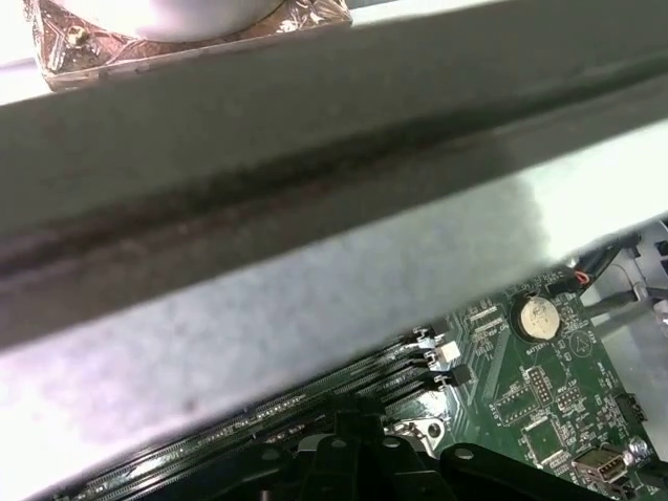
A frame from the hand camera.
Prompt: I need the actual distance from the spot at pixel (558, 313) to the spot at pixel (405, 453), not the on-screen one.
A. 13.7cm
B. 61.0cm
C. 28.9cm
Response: A

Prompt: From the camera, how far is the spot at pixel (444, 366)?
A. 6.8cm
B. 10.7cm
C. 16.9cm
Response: C

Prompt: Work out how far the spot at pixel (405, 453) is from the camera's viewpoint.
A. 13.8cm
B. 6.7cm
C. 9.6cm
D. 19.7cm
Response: C

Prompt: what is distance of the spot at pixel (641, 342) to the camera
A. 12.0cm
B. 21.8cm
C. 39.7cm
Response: B

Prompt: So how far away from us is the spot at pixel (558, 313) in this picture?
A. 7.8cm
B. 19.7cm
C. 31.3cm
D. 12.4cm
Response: B

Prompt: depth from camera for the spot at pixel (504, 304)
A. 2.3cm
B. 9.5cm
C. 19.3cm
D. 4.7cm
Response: C

